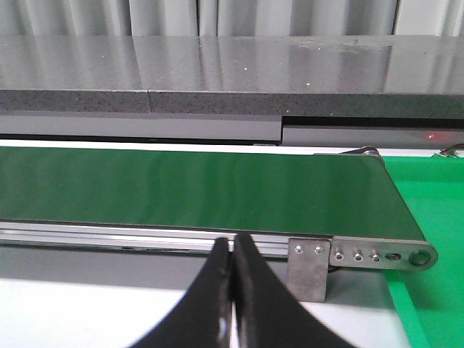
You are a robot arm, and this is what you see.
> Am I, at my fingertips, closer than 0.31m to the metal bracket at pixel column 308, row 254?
Yes
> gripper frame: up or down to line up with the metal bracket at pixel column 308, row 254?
Down
